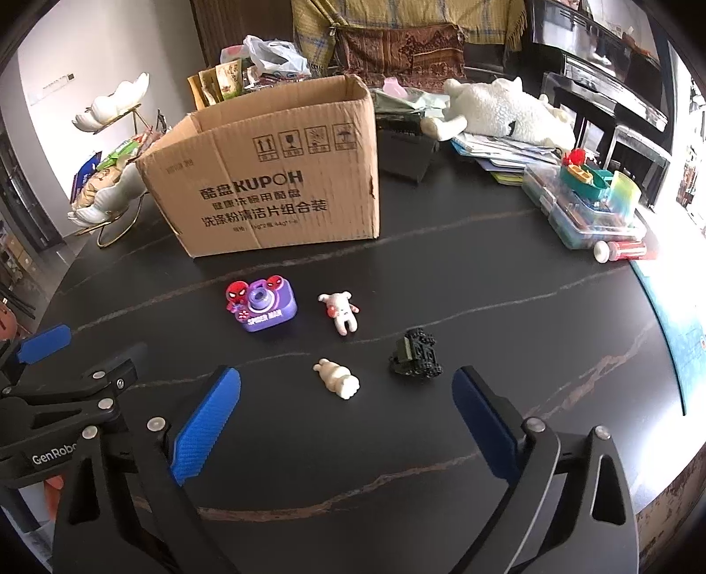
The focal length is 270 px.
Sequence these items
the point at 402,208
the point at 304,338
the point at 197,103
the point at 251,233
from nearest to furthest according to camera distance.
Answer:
the point at 304,338 < the point at 251,233 < the point at 402,208 < the point at 197,103

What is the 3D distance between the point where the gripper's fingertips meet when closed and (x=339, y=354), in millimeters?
85

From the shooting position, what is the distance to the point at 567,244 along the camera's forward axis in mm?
248

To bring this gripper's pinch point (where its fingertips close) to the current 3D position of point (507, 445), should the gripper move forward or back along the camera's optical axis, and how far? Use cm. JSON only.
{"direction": "back", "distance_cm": 6.8}

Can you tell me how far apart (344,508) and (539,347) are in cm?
20.0

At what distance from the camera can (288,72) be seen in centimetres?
107.4

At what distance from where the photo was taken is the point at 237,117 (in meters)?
0.284

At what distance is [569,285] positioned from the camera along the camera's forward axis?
8.60 inches

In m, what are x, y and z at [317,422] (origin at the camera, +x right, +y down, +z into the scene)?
(-0.021, 0.098, 0.180)

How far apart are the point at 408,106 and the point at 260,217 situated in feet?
0.931

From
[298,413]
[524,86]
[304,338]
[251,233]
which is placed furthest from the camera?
[524,86]

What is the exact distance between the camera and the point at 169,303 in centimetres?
26.9

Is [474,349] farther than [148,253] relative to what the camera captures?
No

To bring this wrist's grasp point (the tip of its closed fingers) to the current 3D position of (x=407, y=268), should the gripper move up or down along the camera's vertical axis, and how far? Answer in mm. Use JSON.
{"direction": "up", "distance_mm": 55}

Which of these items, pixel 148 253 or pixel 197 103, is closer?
pixel 148 253

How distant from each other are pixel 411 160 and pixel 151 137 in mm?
473

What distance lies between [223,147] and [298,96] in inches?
5.81

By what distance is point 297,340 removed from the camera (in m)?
0.224

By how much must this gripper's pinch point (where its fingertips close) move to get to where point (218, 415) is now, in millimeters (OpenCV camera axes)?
(-51, 13, -41)

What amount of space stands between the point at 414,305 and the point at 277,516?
0.672 ft

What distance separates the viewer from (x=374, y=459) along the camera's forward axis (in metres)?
0.158

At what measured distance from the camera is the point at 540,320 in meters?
0.202

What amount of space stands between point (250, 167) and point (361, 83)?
0.142 metres

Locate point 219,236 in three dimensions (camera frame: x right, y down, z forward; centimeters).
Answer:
(-14.2, -5.7, 27.9)

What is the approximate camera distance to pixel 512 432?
6.3 centimetres

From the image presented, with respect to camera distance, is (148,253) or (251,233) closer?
(251,233)

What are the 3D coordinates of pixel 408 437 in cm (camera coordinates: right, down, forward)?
(4.4, 10.5, 16.5)
